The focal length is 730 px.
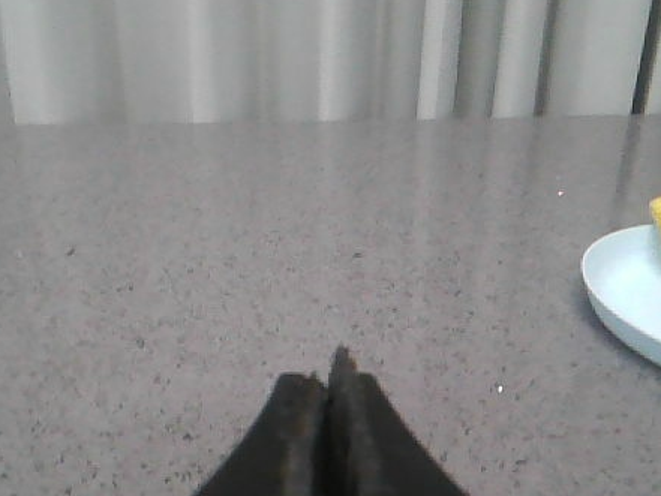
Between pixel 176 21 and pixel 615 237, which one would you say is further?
pixel 176 21

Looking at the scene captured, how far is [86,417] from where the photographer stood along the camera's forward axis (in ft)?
1.034

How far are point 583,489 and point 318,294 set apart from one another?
18.5 cm

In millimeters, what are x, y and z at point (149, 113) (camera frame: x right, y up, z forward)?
(-187, 139, 763)

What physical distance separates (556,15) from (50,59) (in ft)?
1.707

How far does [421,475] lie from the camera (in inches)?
3.39

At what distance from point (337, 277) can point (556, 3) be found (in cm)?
50.3

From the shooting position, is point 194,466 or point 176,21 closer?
point 194,466

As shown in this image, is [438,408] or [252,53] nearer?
[438,408]

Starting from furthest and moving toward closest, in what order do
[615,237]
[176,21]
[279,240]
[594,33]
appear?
1. [594,33]
2. [176,21]
3. [279,240]
4. [615,237]

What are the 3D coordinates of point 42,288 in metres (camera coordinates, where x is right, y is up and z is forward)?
(-0.164, -0.023, 0.419)

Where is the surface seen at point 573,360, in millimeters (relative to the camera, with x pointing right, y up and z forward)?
(119, -55, 362)

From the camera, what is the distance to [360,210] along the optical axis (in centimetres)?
53.8

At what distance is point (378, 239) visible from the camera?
491mm

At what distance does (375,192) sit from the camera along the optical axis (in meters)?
0.575

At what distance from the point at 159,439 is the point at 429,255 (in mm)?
227

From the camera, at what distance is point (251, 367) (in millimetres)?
350

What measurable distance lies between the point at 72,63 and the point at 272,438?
70.4 centimetres

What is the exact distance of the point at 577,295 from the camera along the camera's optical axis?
423mm

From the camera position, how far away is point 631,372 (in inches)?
13.90

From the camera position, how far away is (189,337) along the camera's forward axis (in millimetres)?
374

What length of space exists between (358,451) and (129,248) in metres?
0.404

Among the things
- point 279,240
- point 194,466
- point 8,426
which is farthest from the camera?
point 279,240
